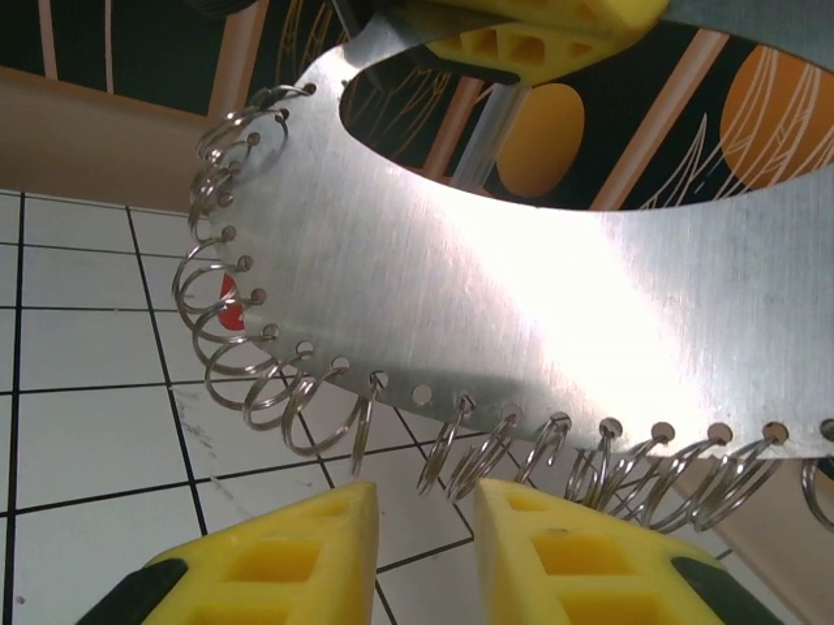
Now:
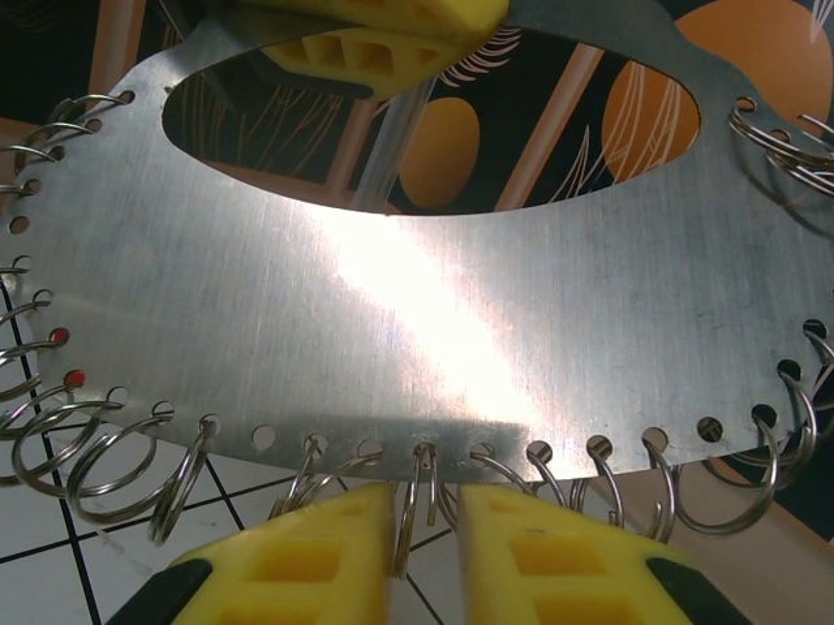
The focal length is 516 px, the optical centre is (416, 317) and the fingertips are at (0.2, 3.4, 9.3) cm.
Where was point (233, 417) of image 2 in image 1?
[398, 375]
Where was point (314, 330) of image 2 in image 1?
[468, 307]
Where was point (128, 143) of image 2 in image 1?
[310, 132]
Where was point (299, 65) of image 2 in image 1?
[452, 53]
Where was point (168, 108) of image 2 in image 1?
[342, 100]
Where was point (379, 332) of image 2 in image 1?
[525, 313]
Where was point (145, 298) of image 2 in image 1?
[325, 270]
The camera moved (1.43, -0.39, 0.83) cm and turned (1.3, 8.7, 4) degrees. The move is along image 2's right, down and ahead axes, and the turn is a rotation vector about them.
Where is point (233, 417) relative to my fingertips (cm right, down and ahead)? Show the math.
Same point in image 1: (398, 375)
Lens distortion: small
Corrected for the turn = (398, 375) rotated by (-1.3, -8.7, -4) degrees = (323, 392)
Shift in x = 323 − 233 = 90 px
Pixels from centre = 323 − 416 = -93 px
Depth = (focal length × move right − pixels from centre × move ahead) / shift = (516 × 1.43 − (-93) × 0.83) / 90 = (737.88 − (-77.19)) / 90 = 815.07 / 90 = 9.1 cm
Right of the camera = (x − centre x) × depth / focal length = (233 − 416) × 9.1 / 516 = -3.2 cm
Down from the camera = (y − centre y) × depth / focal length = (417 − 317) × 9.1 / 516 = 1.8 cm
From the fingertips = (right, down, depth) − fingertips = (-3.2, 1.8, 9.1) − (0.2, 3.4, 9.3) = (-3.4, -1.6, -0.2) cm
Between the fingers? maybe
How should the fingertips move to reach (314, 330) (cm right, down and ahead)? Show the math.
Same point in image 1: (468, 307)
Lens distortion: small
Corrected for the turn = (468, 307) rotated by (-1.3, -8.7, -4) degrees = (389, 318)
Shift in x = 389 − 314 = 75 px
Pixels from centre = 389 − 416 = -27 px
Depth = (focal length × move right − pixels from centre × move ahead) / shift = (516 × 1.43 − (-27) × 0.83) / 75 = (737.88 − (-22.41)) / 75 = 760.29 / 75 = 10.1 cm
Right of the camera = (x − centre x) × depth / focal length = (314 − 416) × 10.1 / 516 = -2.0 cm
Down from the camera = (y − centre y) × depth / focal length = (330 − 317) × 10.1 / 516 = 0.3 cm
From the fingertips = (right, down, depth) − fingertips = (-2.0, 0.3, 10.1) − (0.2, 3.4, 9.3) = (-2.2, -3.1, 0.8) cm
Between the fingers? no
